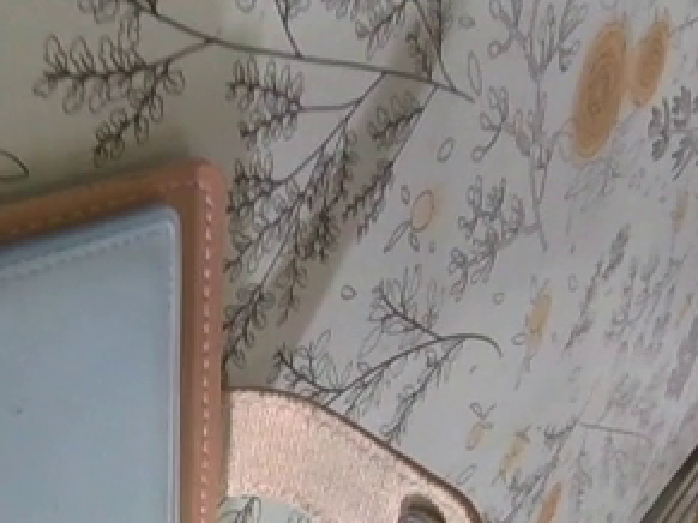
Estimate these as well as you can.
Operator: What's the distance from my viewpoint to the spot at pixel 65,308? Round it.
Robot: 4 inches.
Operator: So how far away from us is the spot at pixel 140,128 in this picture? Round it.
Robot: 5 inches.
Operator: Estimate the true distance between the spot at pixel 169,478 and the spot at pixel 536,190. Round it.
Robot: 6 inches.
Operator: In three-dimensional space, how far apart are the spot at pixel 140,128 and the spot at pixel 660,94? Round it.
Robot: 9 inches.
